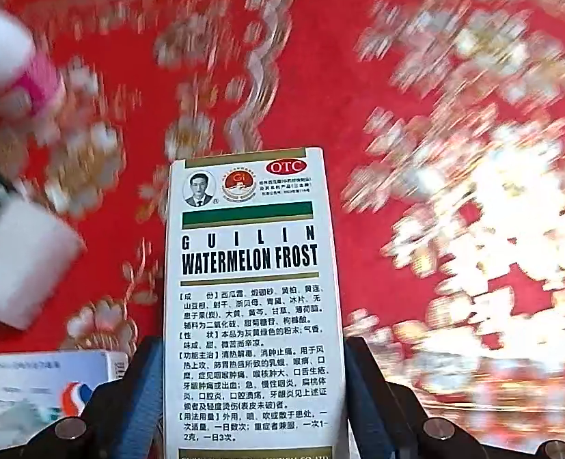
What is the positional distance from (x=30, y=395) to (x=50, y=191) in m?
0.119

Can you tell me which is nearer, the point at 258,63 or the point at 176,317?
the point at 176,317

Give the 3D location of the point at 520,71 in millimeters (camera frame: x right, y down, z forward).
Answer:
(149, -97, 217)

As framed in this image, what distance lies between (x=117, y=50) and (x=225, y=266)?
0.223 m

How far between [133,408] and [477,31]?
0.279 meters

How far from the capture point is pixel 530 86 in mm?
212

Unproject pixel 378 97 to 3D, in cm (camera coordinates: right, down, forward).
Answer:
(5.2, -7.1, 21.7)

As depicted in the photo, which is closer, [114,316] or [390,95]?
[114,316]

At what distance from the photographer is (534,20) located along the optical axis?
0.238 m

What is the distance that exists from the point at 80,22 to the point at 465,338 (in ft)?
1.144

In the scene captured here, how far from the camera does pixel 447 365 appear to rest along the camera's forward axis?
156mm

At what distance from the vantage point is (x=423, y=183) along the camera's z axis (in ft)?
0.629

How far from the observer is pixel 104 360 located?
152mm

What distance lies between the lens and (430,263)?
6.89 inches

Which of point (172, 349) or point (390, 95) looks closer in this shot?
point (172, 349)

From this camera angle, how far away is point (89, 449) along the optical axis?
0.069m

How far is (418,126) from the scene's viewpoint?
0.206 m
